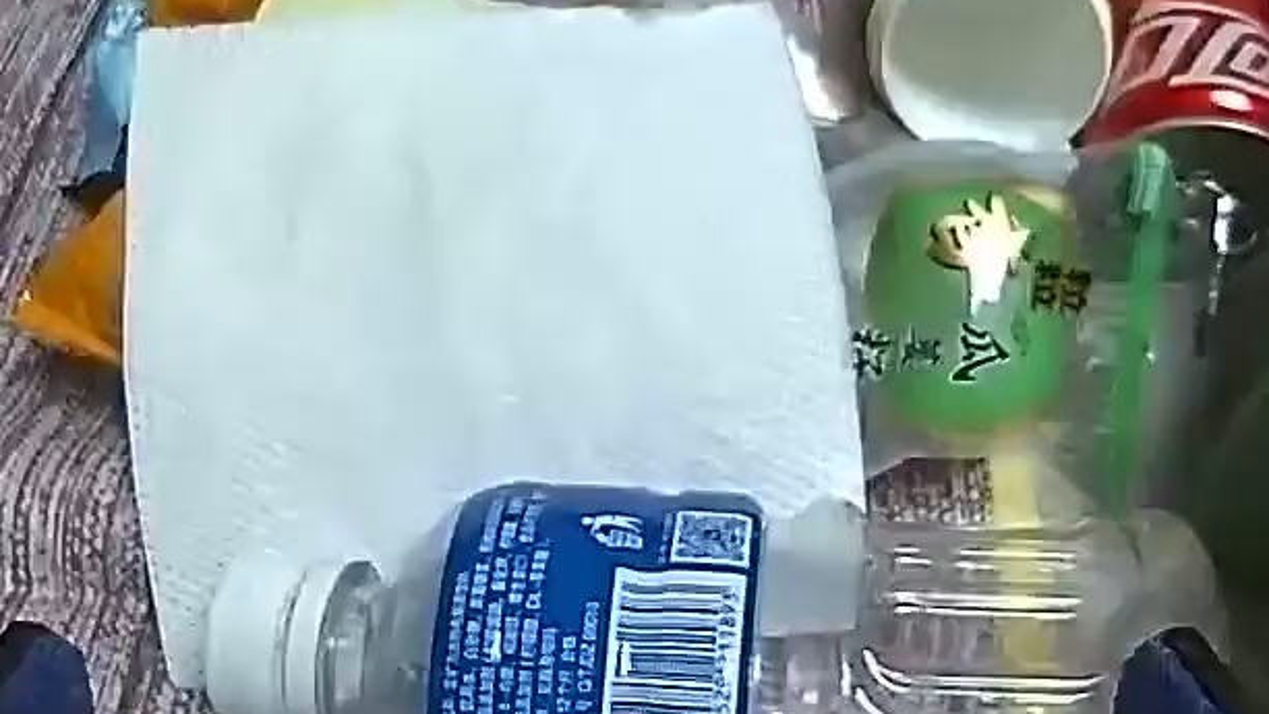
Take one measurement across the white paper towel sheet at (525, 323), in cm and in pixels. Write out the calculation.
Actual span: about 13.5 cm
Edges: (126, 365), (841, 290)
Span in pixels = sqrt((841 - 126)^2 + (365 - 290)^2) = 719 px
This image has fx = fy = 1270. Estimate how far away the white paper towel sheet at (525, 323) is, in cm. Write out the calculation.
Depth = focal length * actual span / span in pixels = 1270 * 13.5 / 719 = 23.8 cm
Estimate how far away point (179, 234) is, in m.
0.237
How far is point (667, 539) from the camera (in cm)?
18.3
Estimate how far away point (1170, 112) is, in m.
0.244
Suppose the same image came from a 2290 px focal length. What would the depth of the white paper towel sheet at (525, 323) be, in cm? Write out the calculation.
Depth = focal length * actual span / span in pixels = 2290 * 13.5 / 719 = 43.0 cm
